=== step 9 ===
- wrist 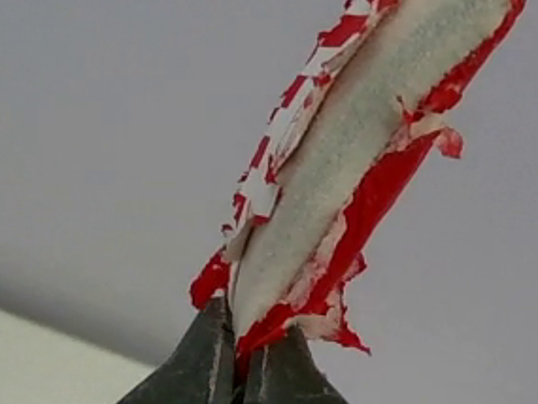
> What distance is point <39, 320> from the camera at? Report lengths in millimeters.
641
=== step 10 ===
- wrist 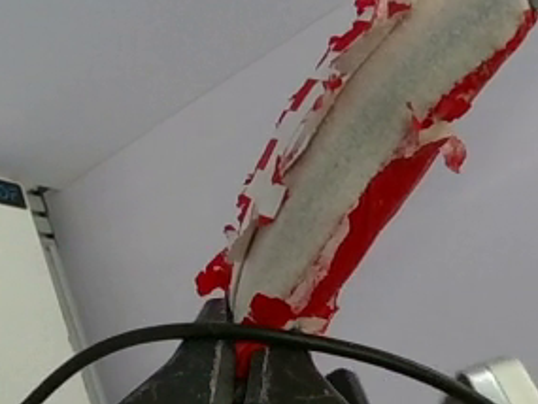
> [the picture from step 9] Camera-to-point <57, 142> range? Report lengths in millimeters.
516
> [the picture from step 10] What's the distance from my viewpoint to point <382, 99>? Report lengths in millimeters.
109
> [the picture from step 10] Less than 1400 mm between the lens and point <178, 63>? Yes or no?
Yes
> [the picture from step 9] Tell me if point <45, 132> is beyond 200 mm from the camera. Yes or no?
Yes
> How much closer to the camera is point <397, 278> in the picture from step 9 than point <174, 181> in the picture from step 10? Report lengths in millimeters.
275
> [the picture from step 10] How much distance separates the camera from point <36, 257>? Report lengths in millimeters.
813
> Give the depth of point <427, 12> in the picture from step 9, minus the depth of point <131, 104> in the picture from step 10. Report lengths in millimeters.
-716
